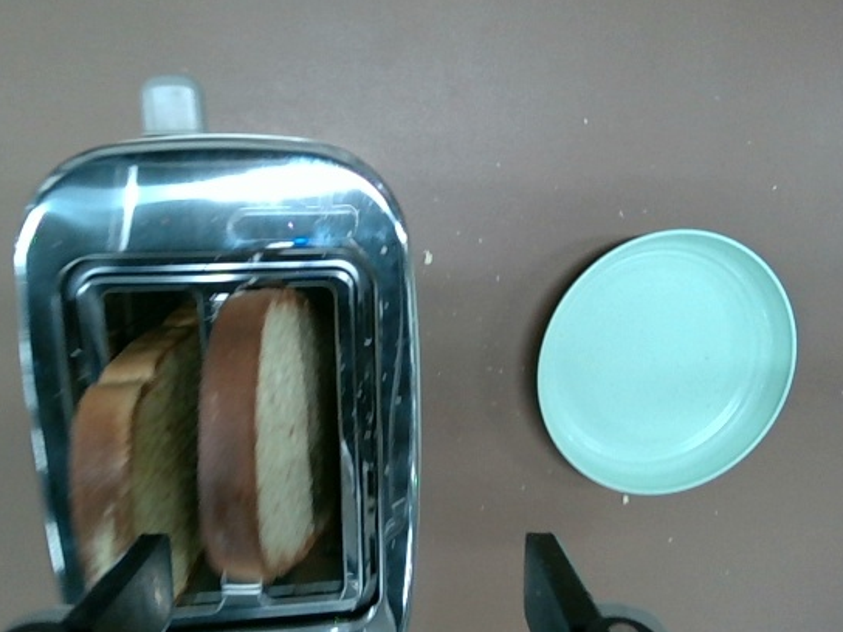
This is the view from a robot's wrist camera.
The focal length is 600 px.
**If an object sitting exactly at the photo's centre swapped places with the plate near (667, 363), which way would that object move, left or right?
(A) left (B) right**
B

**Splitting the image down the middle and listing items per half, on which half's list, right or left, does the toaster appear?
(A) left (B) right**
A

**A vertical line starts at the photo's centre and slides sideways. To cross the toaster before reaching a side edge, which way should it slide, left or right?
(A) right (B) left**
B

**If only the right half of the picture were blacked out, would the plate near (667, 363) be mostly blacked out too?
(A) no (B) yes**
B

